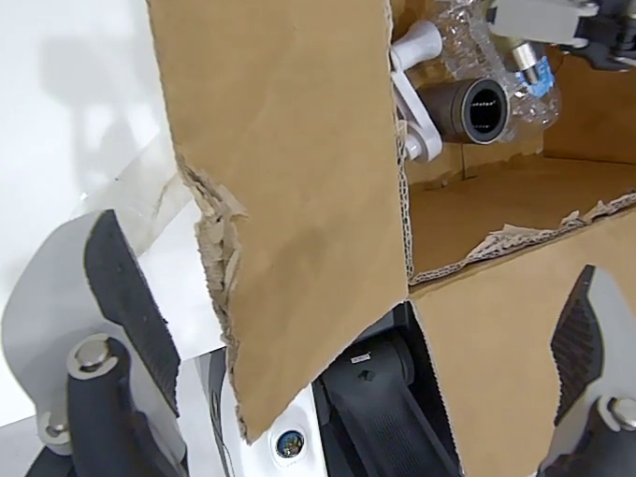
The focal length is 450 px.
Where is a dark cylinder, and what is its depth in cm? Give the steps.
Pixel: (469, 109)
Endpoints: (431, 118), (509, 106)
Span in the image = √((509 − 431)² + (118 − 106)²) = 79 px
True span ≈ 5.7 cm
Depth = focal length × true span ÷ span in the image = 450 × 5.7 ÷ 79 = 32.5 cm
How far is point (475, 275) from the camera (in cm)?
24.4
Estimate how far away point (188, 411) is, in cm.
107.3
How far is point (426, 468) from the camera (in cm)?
83.7
